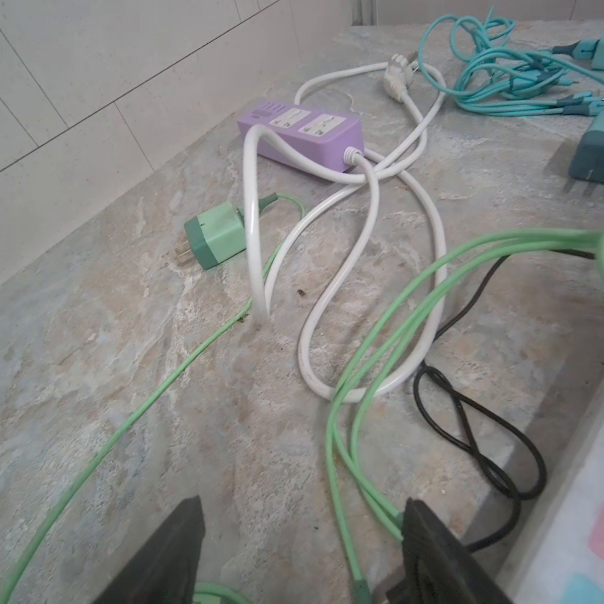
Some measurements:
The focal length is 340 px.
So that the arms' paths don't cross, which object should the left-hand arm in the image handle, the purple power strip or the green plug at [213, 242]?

the green plug

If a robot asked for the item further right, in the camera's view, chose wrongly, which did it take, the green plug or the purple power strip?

the green plug

